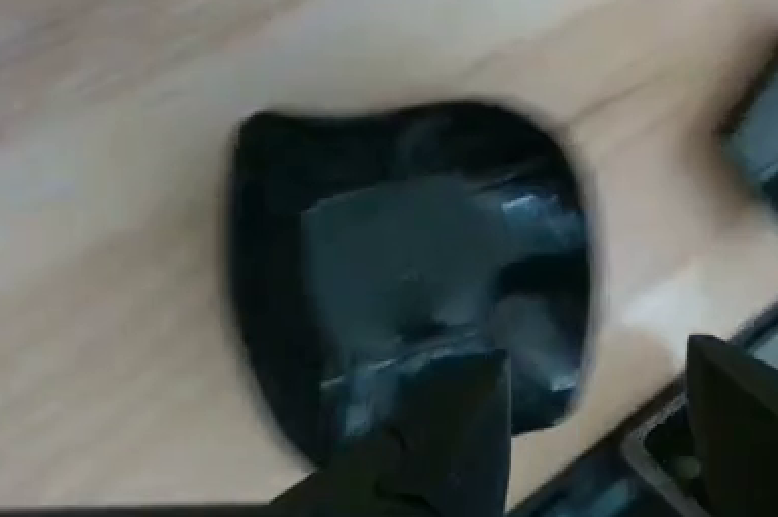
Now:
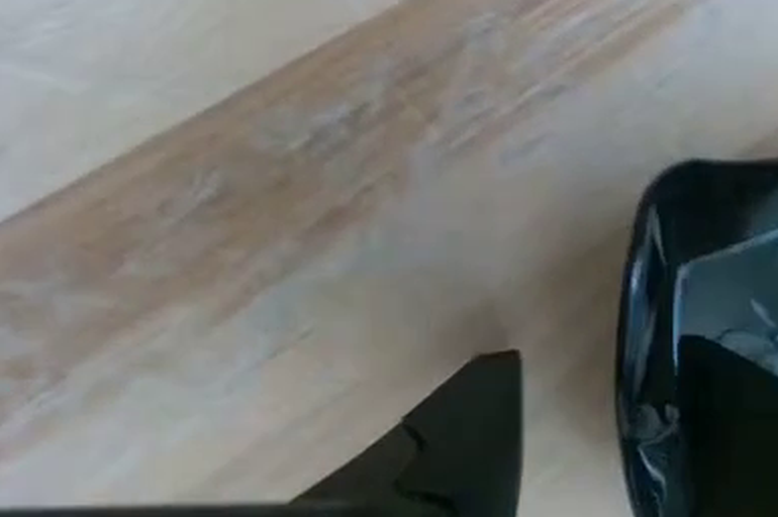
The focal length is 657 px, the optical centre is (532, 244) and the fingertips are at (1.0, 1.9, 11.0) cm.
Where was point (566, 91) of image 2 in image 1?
[200, 56]
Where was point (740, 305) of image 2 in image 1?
[372, 243]
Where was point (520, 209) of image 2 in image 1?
[158, 149]
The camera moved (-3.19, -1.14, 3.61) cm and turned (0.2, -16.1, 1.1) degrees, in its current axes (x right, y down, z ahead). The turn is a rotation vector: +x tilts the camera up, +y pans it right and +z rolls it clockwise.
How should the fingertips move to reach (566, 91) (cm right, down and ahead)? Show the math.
Same point in image 1: (200, 56)
Lens distortion: small
Corrected for the turn = (200, 56) rotated by (-0.2, 16.1, -1.1) degrees = (405, 80)
Disparity in x = 405 − 566 = -161 px
Pixels from centre = 405 − 532 = -127 px
Depth = (focal length × move right − pixels from centre × move ahead) / disparity = (657 × (-3.19) − (-127) × 3.61) / (-161) = (-2095.83 − (-458.47)) / (-161) = -1637.36 / (-161) = 10.2 cm
Right of the camera = (x − centre x) × depth / focal length = (566 − 532) × 10.2 / 657 = 0.5 cm
Down from the camera = (y − centre y) × depth / focal length = (91 − 244) × 10.2 / 657 = -2.4 cm
Offset = (right, down, depth) − fingertips = (0.5, -2.4, 10.2) − (1.0, 1.9, 11.0) = (-0.5, -4.3, -0.8) cm
Between the fingers? no
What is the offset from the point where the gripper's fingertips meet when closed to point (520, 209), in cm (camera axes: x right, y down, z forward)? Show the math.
Same point in image 1: (158, 149)
Lens distortion: small
Corrected for the turn = (158, 149) rotated by (-0.2, 16.1, -1.1) degrees = (372, 166)
Disparity in x = 372 − 520 = -148 px
Pixels from centre = 372 − 532 = -160 px
Depth = (focal length × move right − pixels from centre × move ahead) / disparity = (657 × (-3.19) − (-160) × 3.61) / (-148) = (-2095.83 − (-577.6)) / (-148) = -1518.23 / (-148) = 10.3 cm
Right of the camera = (x − centre x) × depth / focal length = (520 − 532) × 10.3 / 657 = -0.2 cm
Down from the camera = (y − centre y) × depth / focal length = (209 − 244) × 10.3 / 657 = -0.5 cm
Offset = (right, down, depth) − fingertips = (-0.2, -0.5, 10.3) − (1.0, 1.9, 11.0) = (-1.2, -2.4, -0.7) cm
Between the fingers? no
